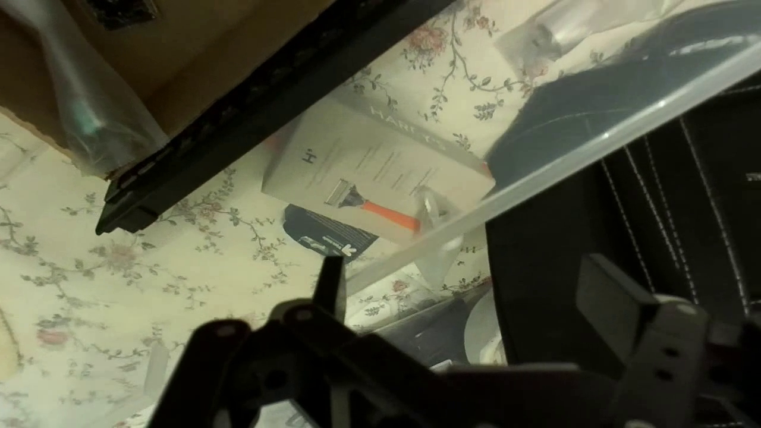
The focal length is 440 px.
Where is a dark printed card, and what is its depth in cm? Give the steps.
Position in the image: (327, 232)
Endpoints: (282, 220), (365, 250)
Size in pixels = √((365 - 282)² + (250 - 220)²) = 88 px
Actual size ≈ 10.1 cm
Depth = focal length · actual size / size in pixels = 440 · 10.1 / 88 = 50.5 cm
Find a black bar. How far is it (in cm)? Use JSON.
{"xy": [267, 112], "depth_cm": 26.9}
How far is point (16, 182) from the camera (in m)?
0.400
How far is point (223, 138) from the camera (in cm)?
27.7
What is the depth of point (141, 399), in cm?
63.5
